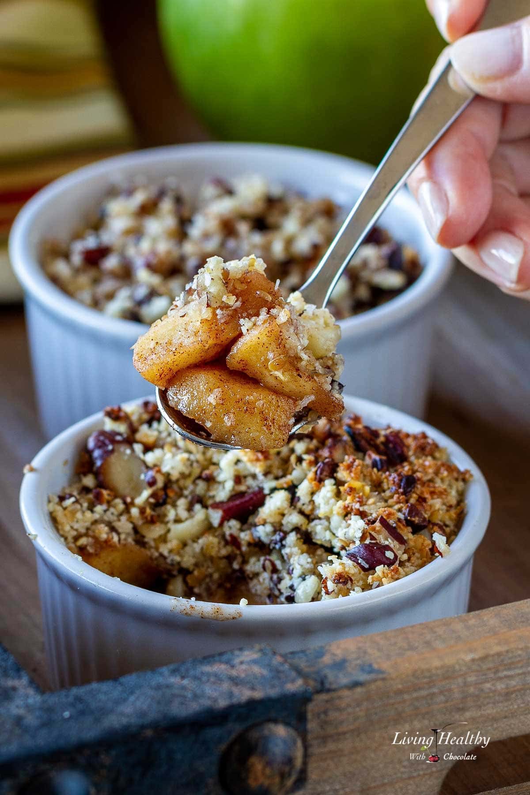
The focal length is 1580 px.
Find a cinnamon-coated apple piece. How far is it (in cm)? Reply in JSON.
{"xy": [199, 329], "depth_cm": 30.5}
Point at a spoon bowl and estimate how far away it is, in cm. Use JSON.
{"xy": [202, 433], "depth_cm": 31.9}
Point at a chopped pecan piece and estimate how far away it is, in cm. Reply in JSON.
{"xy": [237, 507], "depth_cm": 33.1}
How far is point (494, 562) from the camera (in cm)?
39.4
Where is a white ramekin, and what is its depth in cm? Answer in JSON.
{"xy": [198, 630], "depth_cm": 30.0}
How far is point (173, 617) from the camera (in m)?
0.298
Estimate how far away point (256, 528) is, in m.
0.328
